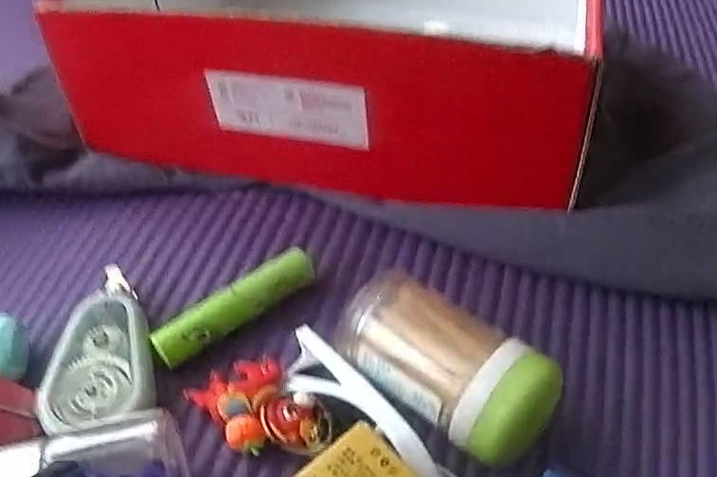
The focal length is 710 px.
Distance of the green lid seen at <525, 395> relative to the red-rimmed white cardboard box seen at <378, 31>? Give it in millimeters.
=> 154 mm
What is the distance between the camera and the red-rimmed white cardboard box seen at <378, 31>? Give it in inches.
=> 10.7 in
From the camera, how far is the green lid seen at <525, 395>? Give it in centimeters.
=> 23.3 cm
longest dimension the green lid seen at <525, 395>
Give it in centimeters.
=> 4.3 cm
